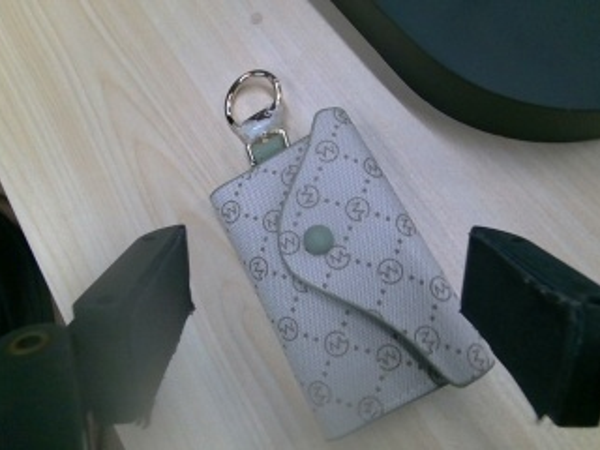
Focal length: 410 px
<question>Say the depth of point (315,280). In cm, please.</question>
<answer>13.9</answer>
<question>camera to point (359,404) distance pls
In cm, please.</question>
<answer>13.9</answer>
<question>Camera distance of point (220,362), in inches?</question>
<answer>6.6</answer>
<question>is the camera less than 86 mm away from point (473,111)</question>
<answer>no</answer>
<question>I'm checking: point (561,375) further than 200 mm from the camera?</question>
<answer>no</answer>
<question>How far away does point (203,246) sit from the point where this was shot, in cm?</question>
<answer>17.7</answer>
